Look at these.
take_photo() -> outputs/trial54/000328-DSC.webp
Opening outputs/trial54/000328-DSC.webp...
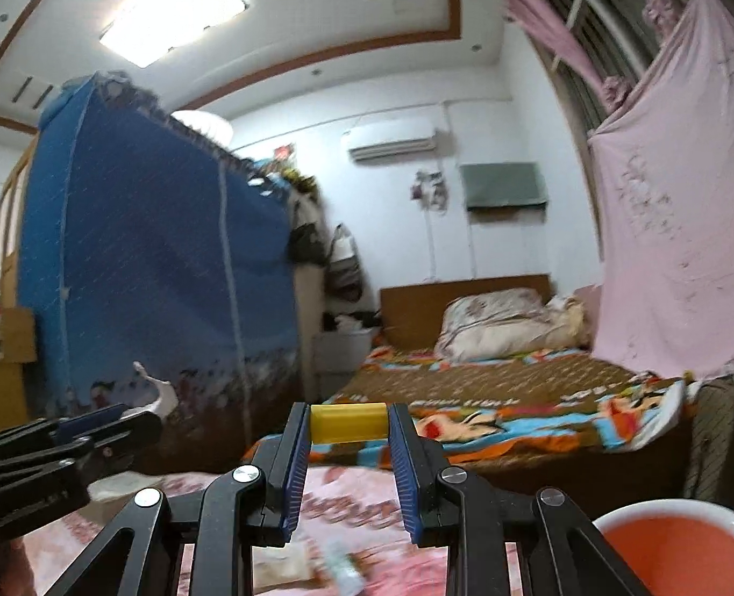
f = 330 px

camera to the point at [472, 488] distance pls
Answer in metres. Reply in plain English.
From the viewpoint of this photo, the point at [472, 488] is 0.068 m away.
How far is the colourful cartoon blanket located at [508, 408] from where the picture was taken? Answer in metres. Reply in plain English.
The depth of the colourful cartoon blanket located at [508, 408] is 0.957 m.
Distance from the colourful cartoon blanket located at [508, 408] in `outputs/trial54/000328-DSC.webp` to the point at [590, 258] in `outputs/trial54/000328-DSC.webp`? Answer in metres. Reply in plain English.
The estimated distance from the colourful cartoon blanket located at [508, 408] in `outputs/trial54/000328-DSC.webp` to the point at [590, 258] in `outputs/trial54/000328-DSC.webp` is 1.381 m.
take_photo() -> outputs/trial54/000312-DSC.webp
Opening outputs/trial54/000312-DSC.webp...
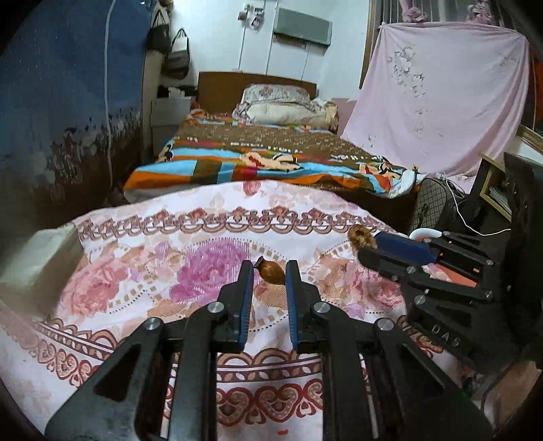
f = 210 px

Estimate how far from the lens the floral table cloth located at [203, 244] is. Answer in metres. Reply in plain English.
The floral table cloth located at [203, 244] has a depth from the camera of 0.197 m.
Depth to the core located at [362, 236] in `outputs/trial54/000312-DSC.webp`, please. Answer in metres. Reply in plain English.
Looking through the camera, the core located at [362, 236] in `outputs/trial54/000312-DSC.webp` is about 0.159 m away.
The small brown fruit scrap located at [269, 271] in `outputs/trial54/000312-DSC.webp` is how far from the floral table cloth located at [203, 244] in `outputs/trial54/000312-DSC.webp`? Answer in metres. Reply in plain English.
distance from the floral table cloth located at [203, 244] in `outputs/trial54/000312-DSC.webp` to the small brown fruit scrap located at [269, 271] in `outputs/trial54/000312-DSC.webp` is roughly 0.097 m
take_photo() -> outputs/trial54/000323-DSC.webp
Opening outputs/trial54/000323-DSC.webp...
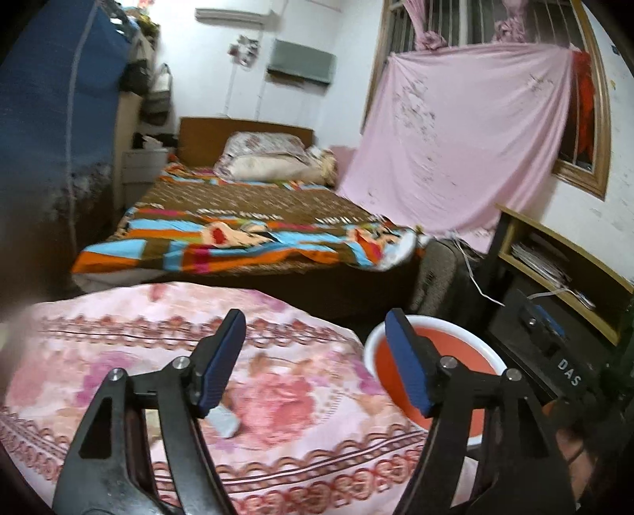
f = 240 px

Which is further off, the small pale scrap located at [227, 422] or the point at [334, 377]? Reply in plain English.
Of the pair the small pale scrap located at [227, 422] and the point at [334, 377], the one farther out is the point at [334, 377].
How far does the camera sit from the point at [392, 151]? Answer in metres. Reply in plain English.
The distance from the camera to the point at [392, 151] is 1.457 m.
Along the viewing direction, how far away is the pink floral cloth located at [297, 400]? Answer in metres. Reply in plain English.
In this image, the depth of the pink floral cloth located at [297, 400] is roughly 0.188 m.
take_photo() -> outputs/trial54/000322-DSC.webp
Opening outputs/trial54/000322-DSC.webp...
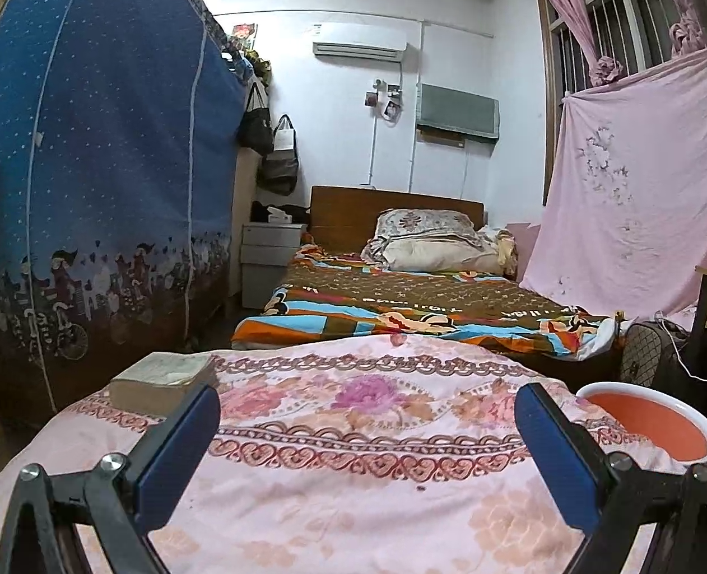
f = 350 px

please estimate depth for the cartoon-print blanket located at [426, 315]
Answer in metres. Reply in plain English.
The estimated depth of the cartoon-print blanket located at [426, 315] from the camera is 1.158 m.
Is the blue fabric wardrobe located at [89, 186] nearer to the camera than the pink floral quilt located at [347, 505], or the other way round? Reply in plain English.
Looking at the pink floral quilt located at [347, 505] and the blue fabric wardrobe located at [89, 186], what sits nearer the lens is the pink floral quilt.
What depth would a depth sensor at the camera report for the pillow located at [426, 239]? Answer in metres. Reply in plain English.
The z-distance from the camera to the pillow located at [426, 239] is 2.237 m.
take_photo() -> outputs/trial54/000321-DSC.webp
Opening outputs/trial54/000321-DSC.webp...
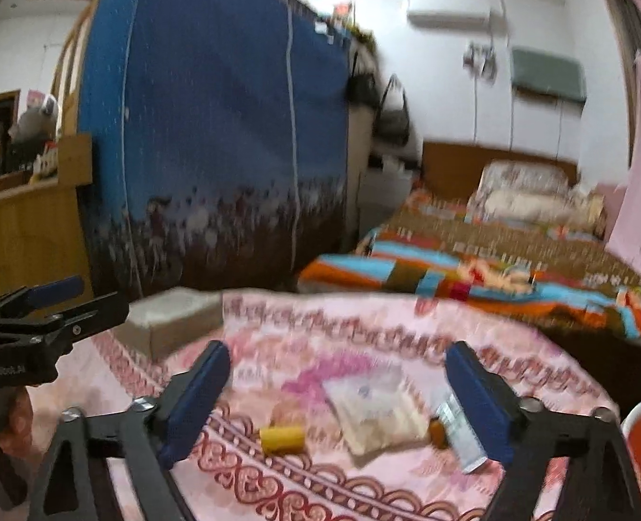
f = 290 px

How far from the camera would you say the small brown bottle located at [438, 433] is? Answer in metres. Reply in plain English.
The distance from the camera to the small brown bottle located at [438, 433] comes out to 0.160 m.
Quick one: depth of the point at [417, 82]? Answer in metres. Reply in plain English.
Relative to the camera, the point at [417, 82] sits at a depth of 2.156 m.
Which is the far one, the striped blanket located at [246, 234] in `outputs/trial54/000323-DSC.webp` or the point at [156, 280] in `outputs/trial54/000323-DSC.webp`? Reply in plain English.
Of the pair the striped blanket located at [246, 234] in `outputs/trial54/000323-DSC.webp` and the point at [156, 280] in `outputs/trial54/000323-DSC.webp`, the one farther out is the striped blanket located at [246, 234] in `outputs/trial54/000323-DSC.webp`.
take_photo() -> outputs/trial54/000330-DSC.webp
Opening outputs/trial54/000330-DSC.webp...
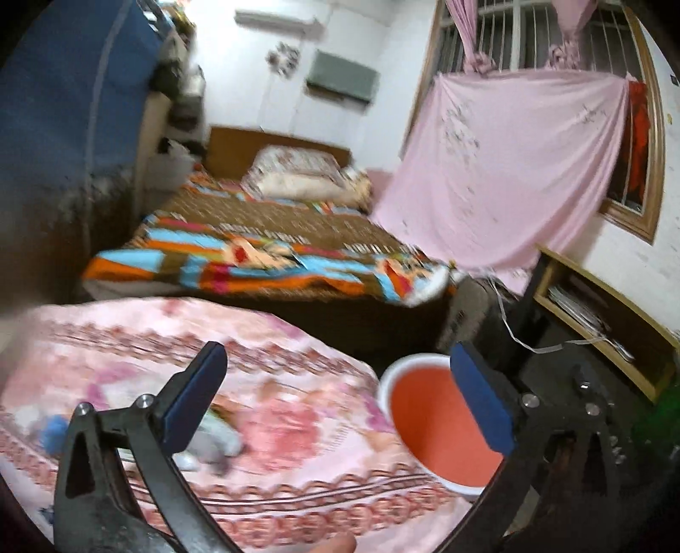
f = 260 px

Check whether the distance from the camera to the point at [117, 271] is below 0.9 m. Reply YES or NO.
YES
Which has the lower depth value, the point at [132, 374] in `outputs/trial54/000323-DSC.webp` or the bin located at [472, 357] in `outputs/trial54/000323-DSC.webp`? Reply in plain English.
From the camera's viewpoint, the closer of the point at [132, 374] in `outputs/trial54/000323-DSC.webp` and the bin located at [472, 357] in `outputs/trial54/000323-DSC.webp` is the point at [132, 374] in `outputs/trial54/000323-DSC.webp`.
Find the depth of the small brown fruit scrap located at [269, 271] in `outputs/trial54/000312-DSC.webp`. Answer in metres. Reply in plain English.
The camera depth at the small brown fruit scrap located at [269, 271] in `outputs/trial54/000312-DSC.webp` is 0.125 m.
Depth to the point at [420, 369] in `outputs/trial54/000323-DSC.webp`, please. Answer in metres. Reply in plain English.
Along the camera's viewing axis, the point at [420, 369] in `outputs/trial54/000323-DSC.webp` is 0.070 m out.
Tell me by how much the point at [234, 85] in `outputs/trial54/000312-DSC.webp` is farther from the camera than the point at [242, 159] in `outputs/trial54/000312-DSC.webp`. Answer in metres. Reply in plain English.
The extra depth of the point at [234, 85] in `outputs/trial54/000312-DSC.webp` over the point at [242, 159] in `outputs/trial54/000312-DSC.webp` is 1.236 m.
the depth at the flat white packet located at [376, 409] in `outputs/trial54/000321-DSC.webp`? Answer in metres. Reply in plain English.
The flat white packet located at [376, 409] in `outputs/trial54/000321-DSC.webp` has a depth from the camera of 0.181 m.
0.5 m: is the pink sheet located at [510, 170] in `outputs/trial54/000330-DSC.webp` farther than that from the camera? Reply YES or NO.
YES
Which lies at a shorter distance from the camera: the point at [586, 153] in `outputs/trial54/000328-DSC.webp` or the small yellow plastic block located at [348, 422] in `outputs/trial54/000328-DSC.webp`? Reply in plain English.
From the camera's viewpoint, the closer of the point at [586, 153] in `outputs/trial54/000328-DSC.webp` and the small yellow plastic block located at [348, 422] in `outputs/trial54/000328-DSC.webp` is the small yellow plastic block located at [348, 422] in `outputs/trial54/000328-DSC.webp`.
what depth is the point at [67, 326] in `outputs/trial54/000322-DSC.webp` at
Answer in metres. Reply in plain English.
The depth of the point at [67, 326] in `outputs/trial54/000322-DSC.webp` is 0.596 m.
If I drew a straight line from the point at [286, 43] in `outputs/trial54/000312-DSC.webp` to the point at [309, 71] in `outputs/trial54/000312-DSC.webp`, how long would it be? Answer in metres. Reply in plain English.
The actual distance between the point at [286, 43] in `outputs/trial54/000312-DSC.webp` and the point at [309, 71] in `outputs/trial54/000312-DSC.webp` is close to 0.469 m.
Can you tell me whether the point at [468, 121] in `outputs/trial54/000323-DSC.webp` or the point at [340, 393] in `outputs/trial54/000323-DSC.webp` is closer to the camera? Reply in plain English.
Measured from the camera, the closer of the point at [468, 121] in `outputs/trial54/000323-DSC.webp` and the point at [340, 393] in `outputs/trial54/000323-DSC.webp` is the point at [340, 393] in `outputs/trial54/000323-DSC.webp`.
